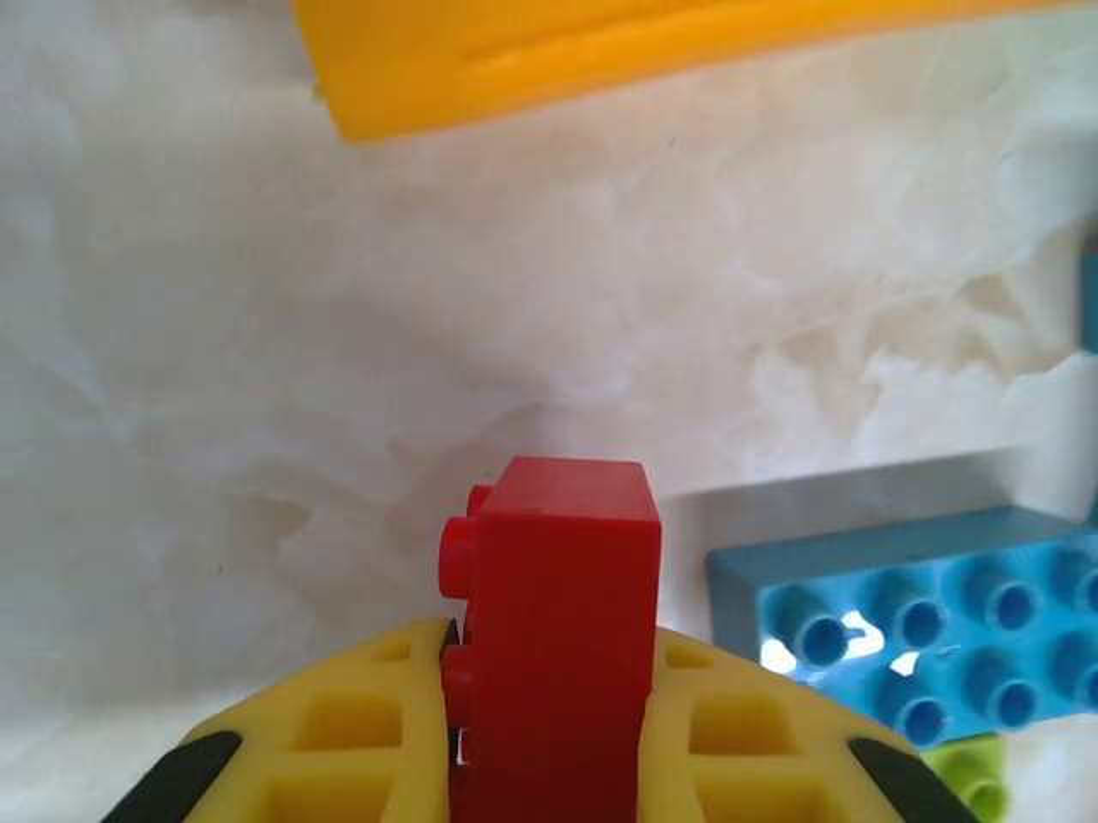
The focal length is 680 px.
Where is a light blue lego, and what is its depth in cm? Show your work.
Pixel: (947, 626)
Endpoints: (897, 525), (930, 745)
Size in pixels = sqrt((930 - 897)^2 + (745 - 525)^2) = 222 px
True size ≈ 3.6 cm
Distance = focal length * true size / size in pixels = 680 * 3.6 / 222 = 11.0 cm
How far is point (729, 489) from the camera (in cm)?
12.0
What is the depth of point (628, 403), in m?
0.115
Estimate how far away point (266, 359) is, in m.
0.106
